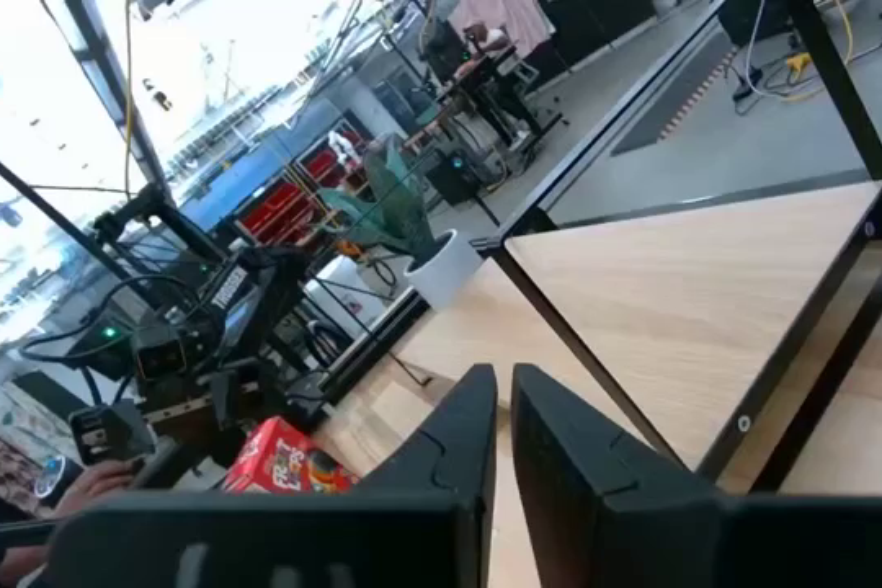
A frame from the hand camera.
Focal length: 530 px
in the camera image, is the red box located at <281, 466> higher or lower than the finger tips Lower.
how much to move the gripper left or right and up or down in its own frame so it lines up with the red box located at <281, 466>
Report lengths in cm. Left 13.8 centimeters; down 20.3 centimeters.
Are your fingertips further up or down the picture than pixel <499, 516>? Up.
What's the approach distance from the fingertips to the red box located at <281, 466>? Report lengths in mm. Approximately 231 millimeters.
